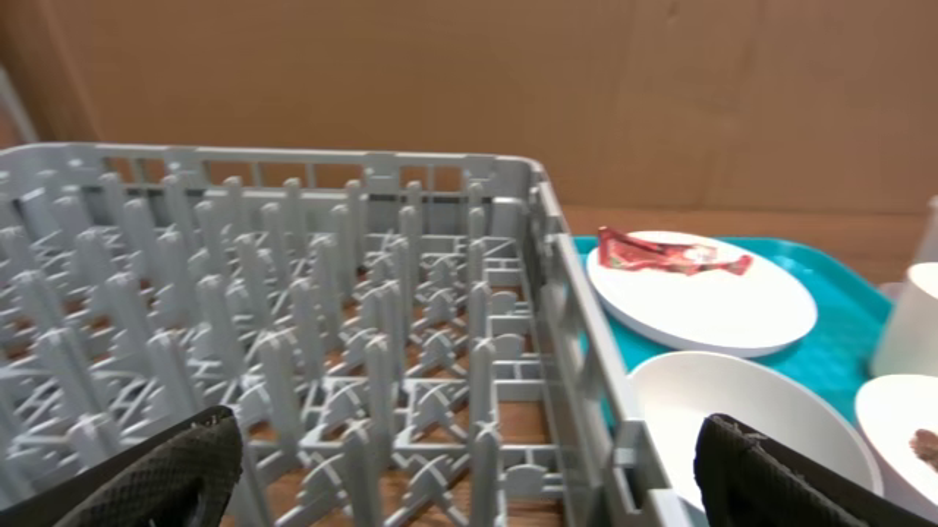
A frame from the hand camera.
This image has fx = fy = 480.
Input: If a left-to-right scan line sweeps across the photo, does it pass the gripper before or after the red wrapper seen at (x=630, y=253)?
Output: before
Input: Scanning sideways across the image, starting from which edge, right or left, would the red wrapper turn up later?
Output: left
